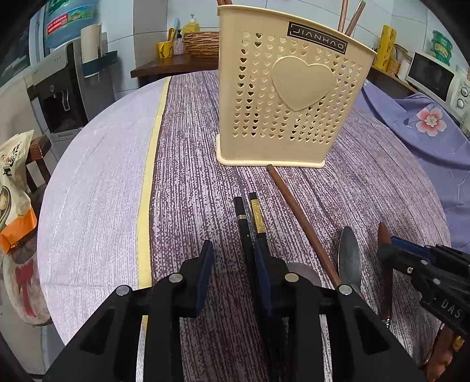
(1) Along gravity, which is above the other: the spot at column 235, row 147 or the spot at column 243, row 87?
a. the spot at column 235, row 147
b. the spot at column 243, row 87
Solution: b
